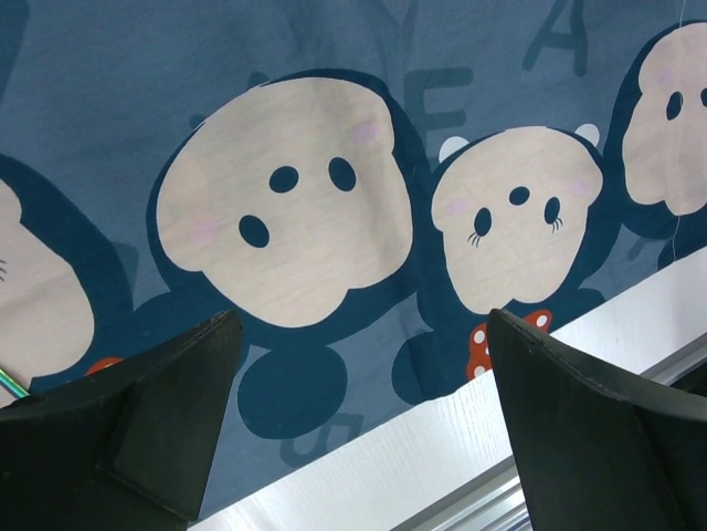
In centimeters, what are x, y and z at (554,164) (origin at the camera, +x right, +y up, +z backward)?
(13.4, 7.0, -29.6)

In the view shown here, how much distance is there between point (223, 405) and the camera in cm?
13.4

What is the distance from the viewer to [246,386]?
0.27 meters

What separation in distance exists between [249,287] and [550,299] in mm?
234

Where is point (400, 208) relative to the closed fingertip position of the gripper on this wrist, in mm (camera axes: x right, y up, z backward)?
(24, 54, -114)

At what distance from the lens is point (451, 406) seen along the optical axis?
0.34 metres

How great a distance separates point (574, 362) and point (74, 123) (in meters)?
0.22

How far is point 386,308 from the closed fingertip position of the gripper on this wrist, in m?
0.14

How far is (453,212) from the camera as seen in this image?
0.28 metres

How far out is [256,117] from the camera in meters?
0.22

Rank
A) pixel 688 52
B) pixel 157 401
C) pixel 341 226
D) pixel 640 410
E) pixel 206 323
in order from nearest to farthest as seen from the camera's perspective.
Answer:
pixel 640 410
pixel 157 401
pixel 206 323
pixel 341 226
pixel 688 52

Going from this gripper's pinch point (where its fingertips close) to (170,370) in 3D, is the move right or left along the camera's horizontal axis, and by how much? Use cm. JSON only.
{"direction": "left", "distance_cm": 4.4}

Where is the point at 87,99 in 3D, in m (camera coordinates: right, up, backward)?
(-0.121, 0.075, -0.190)

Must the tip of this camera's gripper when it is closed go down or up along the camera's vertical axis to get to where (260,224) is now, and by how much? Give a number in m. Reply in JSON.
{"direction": "up", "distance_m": 0.042}

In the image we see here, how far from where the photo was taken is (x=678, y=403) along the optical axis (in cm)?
7.1

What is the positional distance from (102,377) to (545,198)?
29.2 cm

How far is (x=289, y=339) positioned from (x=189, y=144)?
126mm

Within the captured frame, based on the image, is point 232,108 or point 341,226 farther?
point 341,226

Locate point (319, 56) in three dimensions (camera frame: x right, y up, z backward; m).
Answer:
(-0.020, 0.106, -0.217)

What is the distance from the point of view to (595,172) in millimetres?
312

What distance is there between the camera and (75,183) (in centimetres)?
20.0

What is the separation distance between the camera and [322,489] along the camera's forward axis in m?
0.32

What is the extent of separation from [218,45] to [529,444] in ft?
0.68

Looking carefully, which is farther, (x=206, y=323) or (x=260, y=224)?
(x=260, y=224)

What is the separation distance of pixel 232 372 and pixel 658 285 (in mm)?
397

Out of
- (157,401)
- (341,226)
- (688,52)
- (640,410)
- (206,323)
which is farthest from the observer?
(688,52)

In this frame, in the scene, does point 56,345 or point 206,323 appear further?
point 56,345
